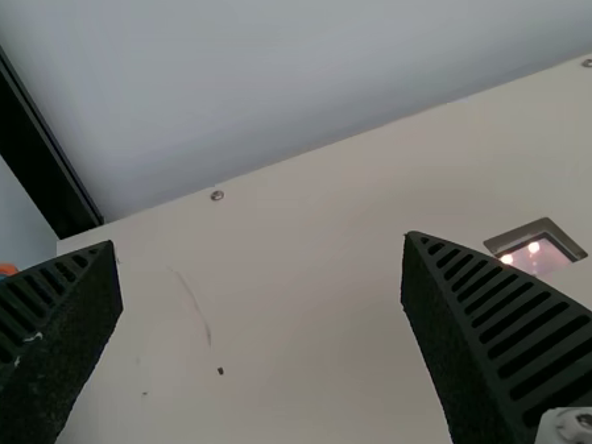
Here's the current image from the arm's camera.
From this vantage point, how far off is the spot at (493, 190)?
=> Roughly 18.0 in.
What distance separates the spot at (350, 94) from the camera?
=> Roughly 22.2 in.
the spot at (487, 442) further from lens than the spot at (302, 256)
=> No.
